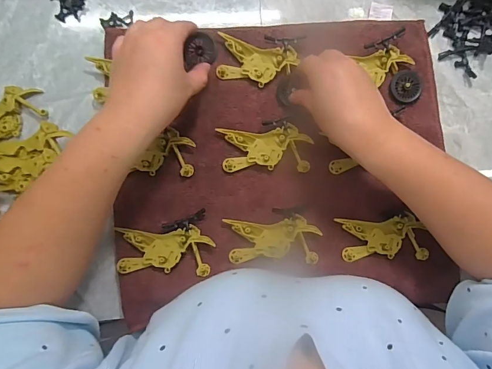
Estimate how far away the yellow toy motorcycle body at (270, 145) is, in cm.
40.7
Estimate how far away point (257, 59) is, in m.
0.41
